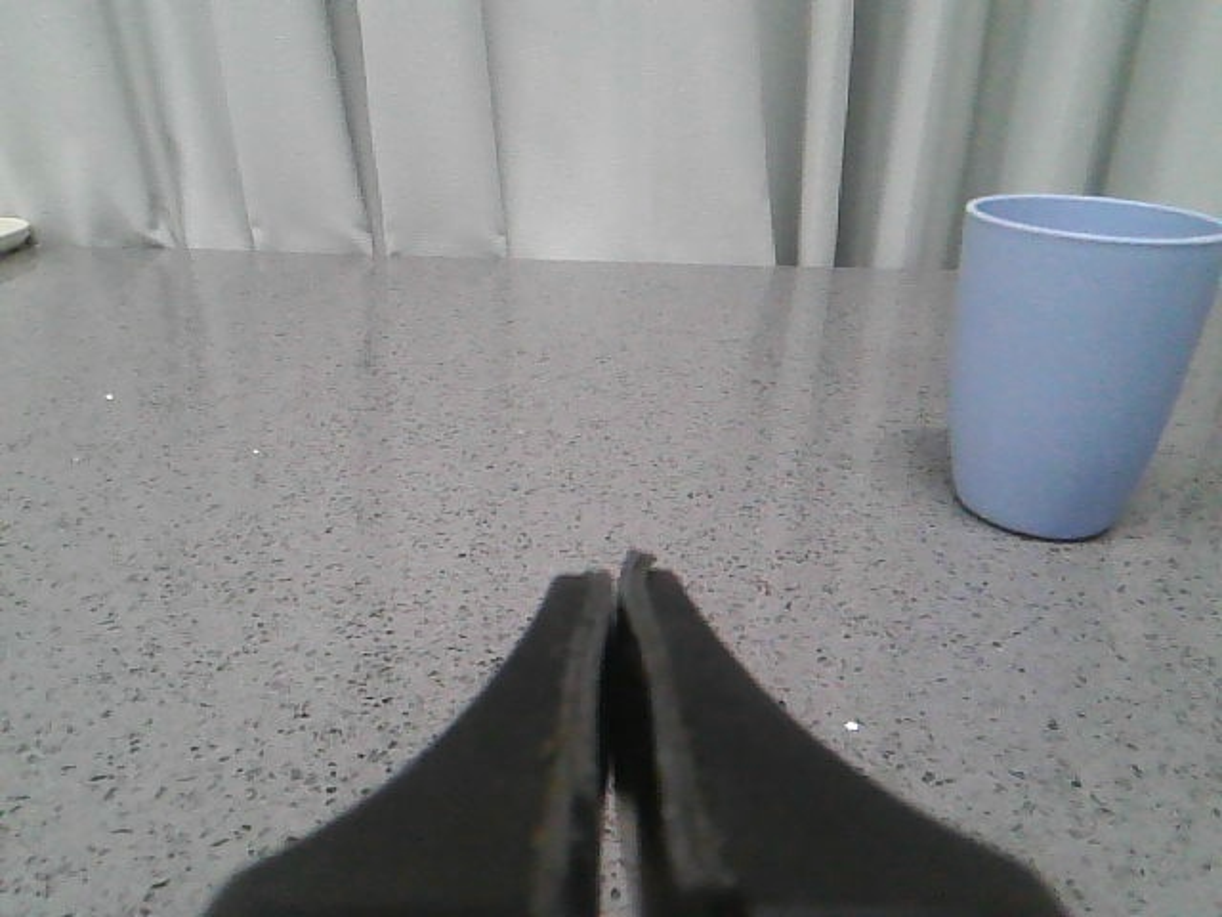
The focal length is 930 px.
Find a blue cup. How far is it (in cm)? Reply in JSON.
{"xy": [1079, 363], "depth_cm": 28.5}
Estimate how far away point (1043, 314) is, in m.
0.28
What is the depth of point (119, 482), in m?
0.34
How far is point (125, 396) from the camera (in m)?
0.42
